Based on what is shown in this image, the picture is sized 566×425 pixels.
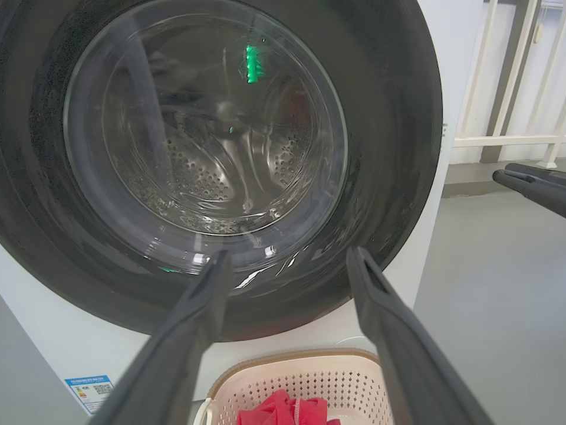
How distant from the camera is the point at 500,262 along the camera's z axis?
82.1cm

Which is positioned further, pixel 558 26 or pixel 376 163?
pixel 558 26

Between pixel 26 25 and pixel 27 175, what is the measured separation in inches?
5.17

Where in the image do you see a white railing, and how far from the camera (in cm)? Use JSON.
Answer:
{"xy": [558, 88], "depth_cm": 108.1}

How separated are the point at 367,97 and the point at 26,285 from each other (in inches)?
17.20

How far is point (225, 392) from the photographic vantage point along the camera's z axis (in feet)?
1.40

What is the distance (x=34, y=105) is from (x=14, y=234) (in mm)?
123

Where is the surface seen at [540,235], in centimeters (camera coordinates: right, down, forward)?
(88.0, 8.1, 92.7)

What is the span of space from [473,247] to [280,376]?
0.76 meters

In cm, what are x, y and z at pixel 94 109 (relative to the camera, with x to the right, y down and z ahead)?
(-18.7, -10.2, 28.8)

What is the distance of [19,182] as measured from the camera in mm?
275

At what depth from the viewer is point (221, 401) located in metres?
0.42

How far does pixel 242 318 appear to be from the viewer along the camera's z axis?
1.225 ft

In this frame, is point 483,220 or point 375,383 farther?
point 483,220

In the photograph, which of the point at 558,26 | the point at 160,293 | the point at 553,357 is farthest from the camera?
the point at 558,26

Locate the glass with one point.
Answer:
(204, 136)

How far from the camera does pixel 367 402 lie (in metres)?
0.47

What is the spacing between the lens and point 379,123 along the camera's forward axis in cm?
28.0

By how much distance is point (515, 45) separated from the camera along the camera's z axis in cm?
105.8
